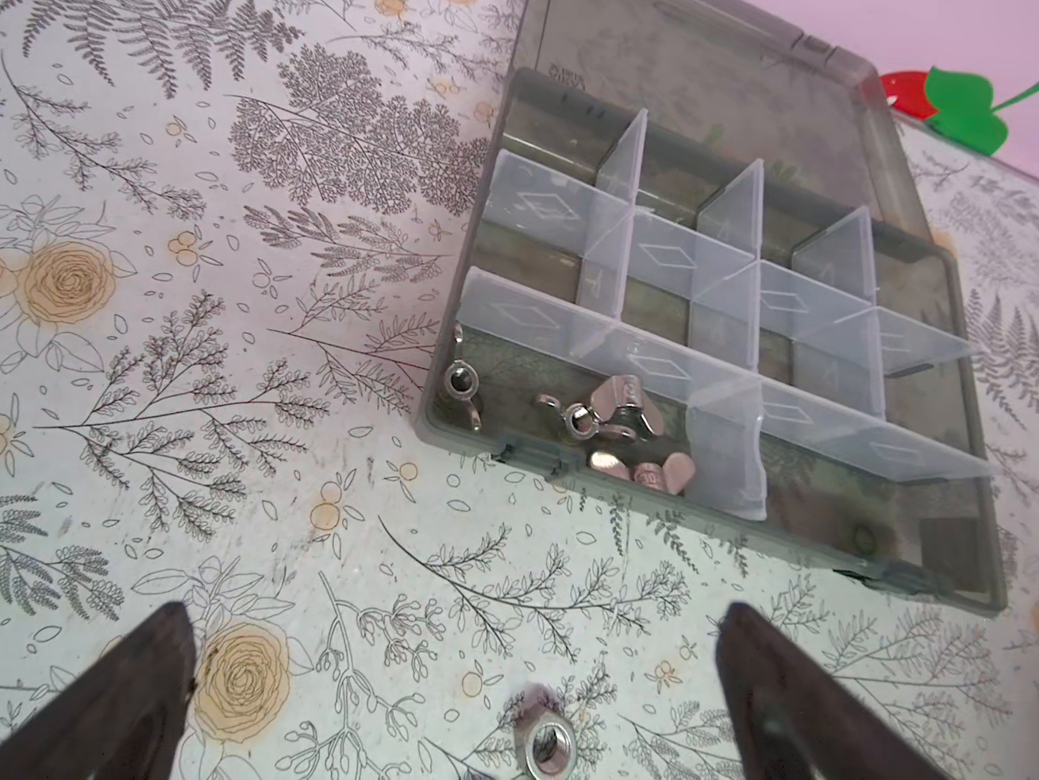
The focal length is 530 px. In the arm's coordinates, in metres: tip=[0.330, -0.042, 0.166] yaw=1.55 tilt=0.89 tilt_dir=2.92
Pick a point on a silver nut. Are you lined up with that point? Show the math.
Silver nut: at (546, 743)
Where the gripper would land if lowered straight down: (367, 596)
Error right in the picture ≈ 0.079 m
Error up in the picture ≈ -0.055 m
Picture right, in the arm's axes = (cos(yaw), sin(yaw)) = (cos(1.55), sin(1.55)) = (0.021, 1.000)
Picture up, in the arm's axes = (-sin(yaw), cos(yaw)) = (-1.000, 0.021)
Move = error right · picture right + error up · picture up = 0.079 · (0.021, 1.000) + (-0.055) · (-1.000, 0.021) = (0.057, 0.078) m
New position = tip + move = (0.330, -0.042) + (0.057, 0.078) = (0.387, 0.036) m
Distance to move = √(0.057² + 0.078²) = 0.097 m
Lined up (within 0.02 m)? 0.097 ≥ 0.02, so no
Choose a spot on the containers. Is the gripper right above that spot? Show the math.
Containers: at (649, 364)
Where the gripper would land if lowered straight down: (367, 596)
Error right in the picture ≈ 0.131 m
Error up in the picture ≈ 0.097 m
Picture right, in the arm's axes = (cos(yaw), sin(yaw)) = (cos(1.55), sin(1.55)) = (0.021, 1.000)
Picture up, in the arm's axes = (-sin(yaw), cos(yaw)) = (-1.000, 0.021)
Move = error right · picture right + error up · picture up = 0.131 · (0.021, 1.000) + 0.097 · (-1.000, 0.021) = (-0.094, 0.133) m
New position = tip + move = (0.330, -0.042) + (-0.094, 0.133) = (0.236, 0.091) m
Distance to move = √((-0.094)² + 0.133²) = 0.163 m
Lined up (within 0.02 m)? 0.163 ≥ 0.02, so no
